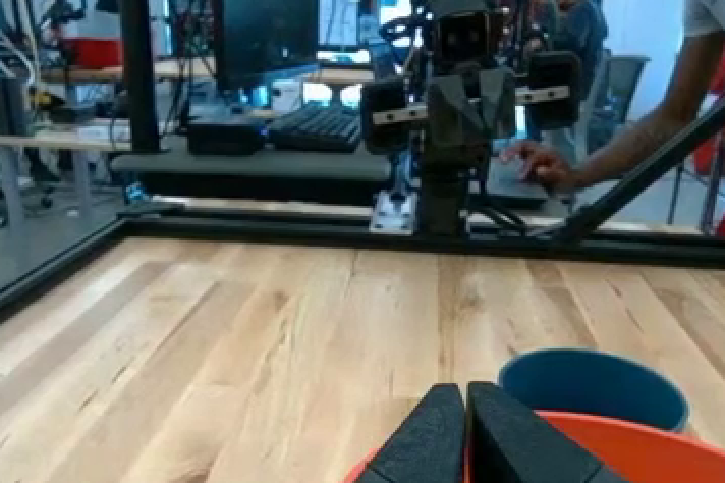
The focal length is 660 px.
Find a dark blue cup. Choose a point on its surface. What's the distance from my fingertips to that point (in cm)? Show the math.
Where the fingertips would meet: pixel (468, 415), depth ≈ 11.0 cm
Dark blue cup: pixel (575, 382), depth ≈ 31.5 cm
Ahead = object depth − fingertip depth = 31.5 − 11.0 = 20.5 cm
Right of the fingertips ≈ 7.0 cm
Down from the fingertips ≈ 2.0 cm
Straight-line distance = √(ahead² + right² + down²) = √(20.5² + 7.0² + 2.0²) = 21.8 cm
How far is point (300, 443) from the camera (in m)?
0.408
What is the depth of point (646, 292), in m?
0.677
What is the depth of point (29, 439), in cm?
39.8
